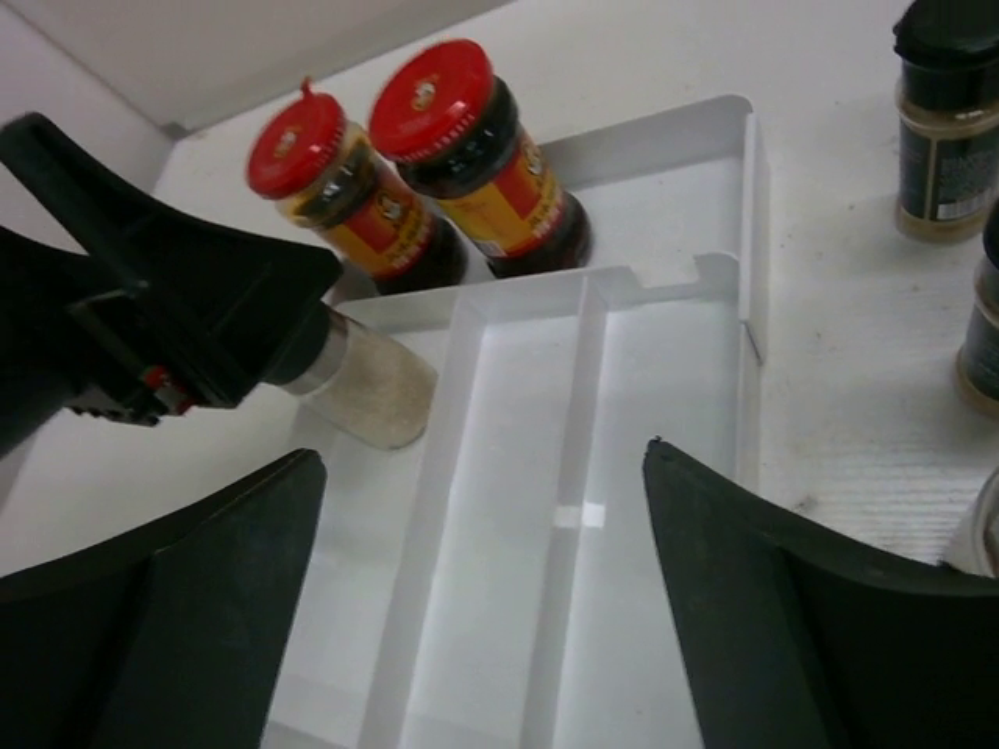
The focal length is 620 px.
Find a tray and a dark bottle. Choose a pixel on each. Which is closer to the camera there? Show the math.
Tray: at (484, 609), depth: about 30.7 cm
Dark bottle: at (445, 120), depth: about 26.3 cm
Compare the depths: 26.3 < 30.7
Answer: dark bottle
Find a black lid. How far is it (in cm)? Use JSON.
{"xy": [945, 38], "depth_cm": 19.8}
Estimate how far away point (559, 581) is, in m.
0.28
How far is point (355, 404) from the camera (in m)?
0.33
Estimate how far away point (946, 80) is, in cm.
20.5
